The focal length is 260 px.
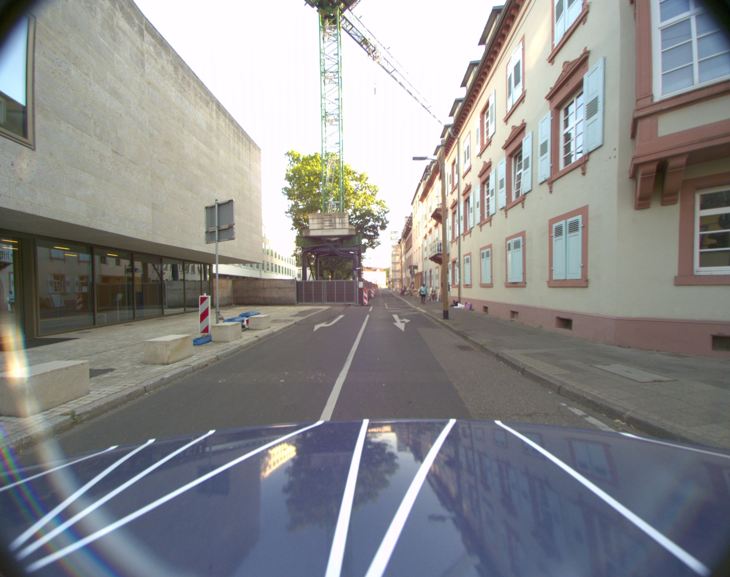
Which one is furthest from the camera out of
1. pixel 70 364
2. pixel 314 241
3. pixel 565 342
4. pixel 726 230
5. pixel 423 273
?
pixel 423 273

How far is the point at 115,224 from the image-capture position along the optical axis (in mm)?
7370

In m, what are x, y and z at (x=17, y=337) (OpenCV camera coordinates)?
(-11.60, 1.53, 8.52)

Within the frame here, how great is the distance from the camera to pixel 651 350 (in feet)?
16.6

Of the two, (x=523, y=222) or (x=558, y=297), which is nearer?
(x=558, y=297)

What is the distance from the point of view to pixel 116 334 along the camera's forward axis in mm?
8676

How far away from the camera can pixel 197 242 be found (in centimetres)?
1087

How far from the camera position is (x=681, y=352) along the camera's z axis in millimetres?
4811

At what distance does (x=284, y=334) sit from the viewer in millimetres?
9322

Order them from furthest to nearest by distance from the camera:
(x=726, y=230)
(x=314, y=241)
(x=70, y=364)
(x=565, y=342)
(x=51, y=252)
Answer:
1. (x=314, y=241)
2. (x=51, y=252)
3. (x=726, y=230)
4. (x=565, y=342)
5. (x=70, y=364)

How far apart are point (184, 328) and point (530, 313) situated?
12723mm

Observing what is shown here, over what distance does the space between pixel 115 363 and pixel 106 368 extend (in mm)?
312

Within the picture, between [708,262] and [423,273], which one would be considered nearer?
[708,262]

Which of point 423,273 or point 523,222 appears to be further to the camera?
point 423,273

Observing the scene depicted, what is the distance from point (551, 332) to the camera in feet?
24.5

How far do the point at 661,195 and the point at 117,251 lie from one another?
15826 millimetres

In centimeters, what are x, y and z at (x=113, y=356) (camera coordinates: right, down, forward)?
(-592, 153, 600)

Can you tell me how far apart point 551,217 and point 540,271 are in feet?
5.39

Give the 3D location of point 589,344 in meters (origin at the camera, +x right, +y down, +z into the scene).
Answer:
(5.29, 1.26, 6.09)

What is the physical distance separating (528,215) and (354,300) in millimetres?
13534

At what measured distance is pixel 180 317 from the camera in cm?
1327

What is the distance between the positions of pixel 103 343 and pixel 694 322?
1377 centimetres

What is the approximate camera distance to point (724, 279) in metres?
4.57
